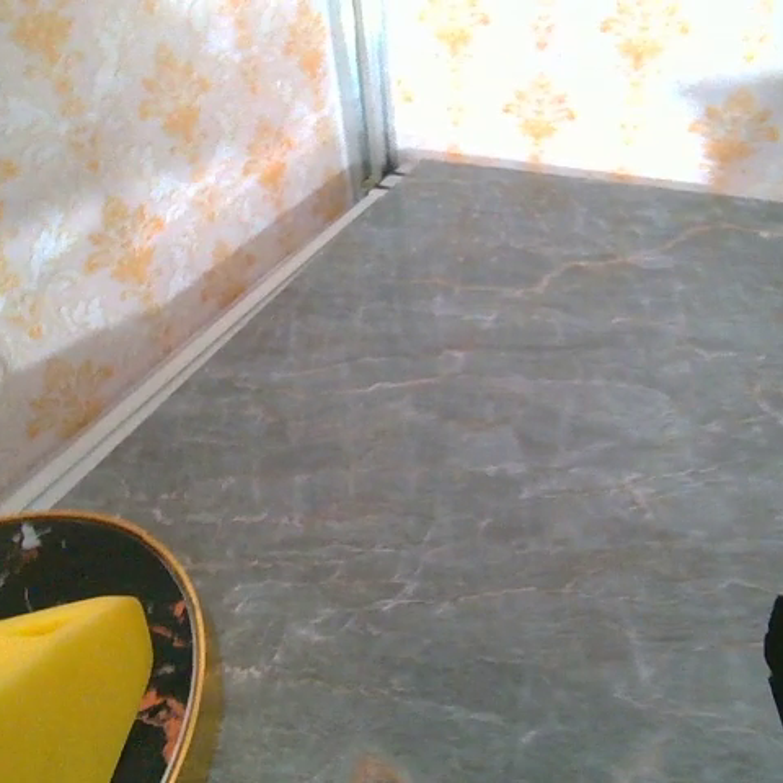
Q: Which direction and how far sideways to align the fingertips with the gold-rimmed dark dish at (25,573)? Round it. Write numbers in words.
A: Left by fourteen centimetres
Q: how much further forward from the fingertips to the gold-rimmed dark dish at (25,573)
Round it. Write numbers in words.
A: Ten centimetres
